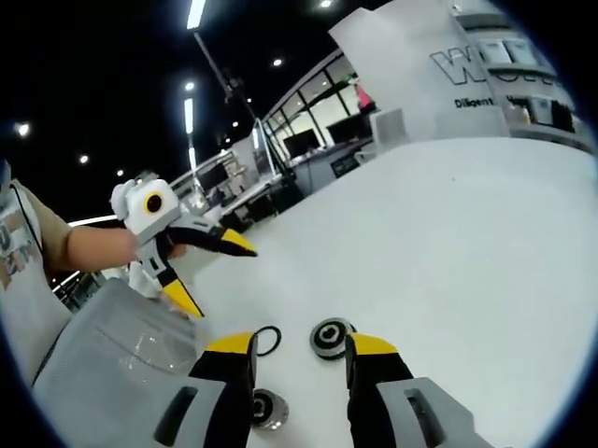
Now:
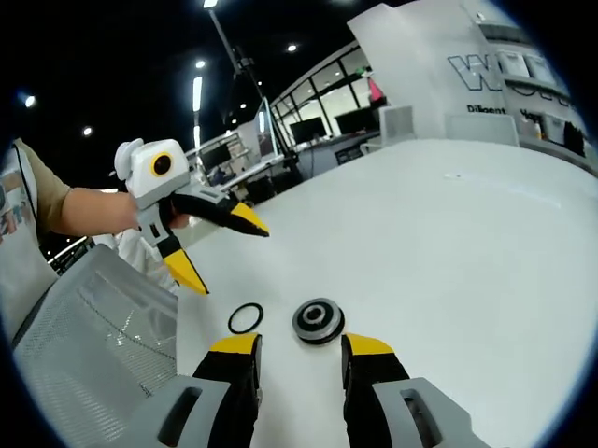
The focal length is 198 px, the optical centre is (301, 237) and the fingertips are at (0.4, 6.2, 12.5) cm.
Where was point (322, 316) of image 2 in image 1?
[337, 335]
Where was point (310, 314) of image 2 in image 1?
[326, 333]
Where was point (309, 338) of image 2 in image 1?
[326, 355]
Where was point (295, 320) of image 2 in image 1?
[312, 339]
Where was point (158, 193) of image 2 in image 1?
[154, 229]
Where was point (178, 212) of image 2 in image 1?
[175, 243]
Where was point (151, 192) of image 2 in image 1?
[148, 228]
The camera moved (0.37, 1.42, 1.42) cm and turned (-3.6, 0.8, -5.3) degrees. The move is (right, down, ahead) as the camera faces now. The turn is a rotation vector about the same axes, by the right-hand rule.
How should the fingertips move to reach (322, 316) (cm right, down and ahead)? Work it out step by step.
In image 1: (337, 335)
Lens distortion: small
Without the rotation = (337, 335) rotated by (3.6, -0.8, 5.3) degrees = (325, 322)
Disparity in y = 322 - 316 = 6 px, too small to triangulate
Depth: about 14.7 cm
Right of the camera: about 1.7 cm
Down from the camera: about 6.3 cm
Offset = (right, down, depth) - fingertips = (1.7, 6.3, 14.7) - (0.4, 6.2, 12.5) = (1.3, 0.1, 2.2) cm
Between the fingers? no
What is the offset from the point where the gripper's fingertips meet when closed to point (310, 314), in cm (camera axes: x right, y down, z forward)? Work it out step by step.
In image 1: (326, 333)
Lens distortion: small
Without the rotation = (326, 333) rotated by (3.6, -0.8, 5.3) degrees = (314, 320)
Disparity in y = 320 - 314 = 6 px, too small to triangulate
Depth: about 15.7 cm
Right of the camera: about 0.8 cm
Down from the camera: about 6.4 cm
Offset = (right, down, depth) - fingertips = (0.8, 6.4, 15.7) - (0.4, 6.2, 12.5) = (0.4, 0.2, 3.2) cm
Between the fingers? no
